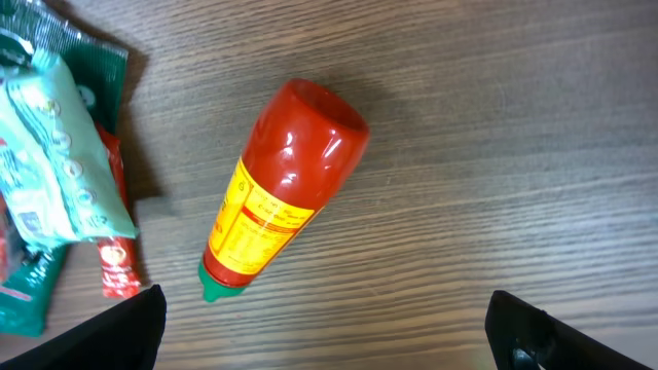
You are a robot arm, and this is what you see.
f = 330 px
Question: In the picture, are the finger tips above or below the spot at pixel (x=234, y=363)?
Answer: Above

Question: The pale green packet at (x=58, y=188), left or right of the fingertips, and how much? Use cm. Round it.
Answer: 17 cm to the left

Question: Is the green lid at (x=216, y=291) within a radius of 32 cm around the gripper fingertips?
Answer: Yes

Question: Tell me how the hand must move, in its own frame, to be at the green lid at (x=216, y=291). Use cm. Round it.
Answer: 8 cm to the left, 10 cm down, 11 cm forward

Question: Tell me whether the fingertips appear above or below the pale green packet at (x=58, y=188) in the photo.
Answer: Below

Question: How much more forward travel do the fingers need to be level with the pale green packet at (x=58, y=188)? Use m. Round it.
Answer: 0.11 m

